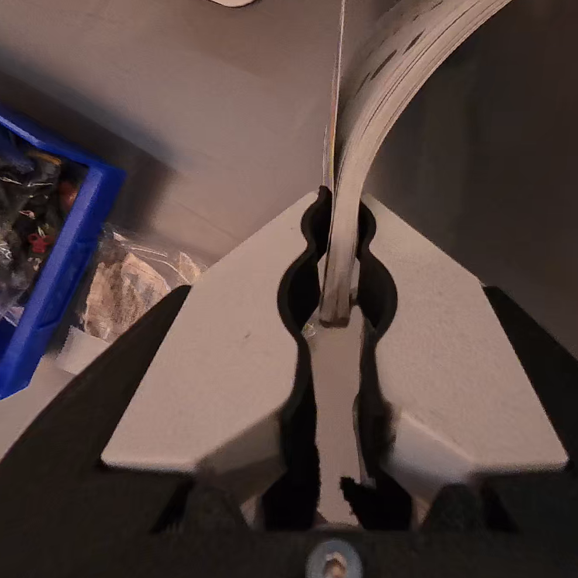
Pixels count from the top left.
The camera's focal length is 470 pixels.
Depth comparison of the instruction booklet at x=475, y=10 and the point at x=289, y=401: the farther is the instruction booklet at x=475, y=10.
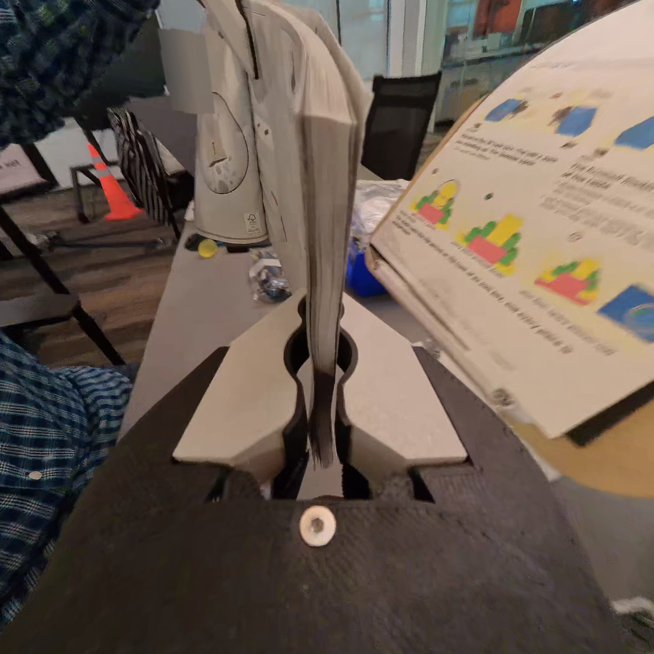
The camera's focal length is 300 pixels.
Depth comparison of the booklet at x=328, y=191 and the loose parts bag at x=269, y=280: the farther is the loose parts bag.
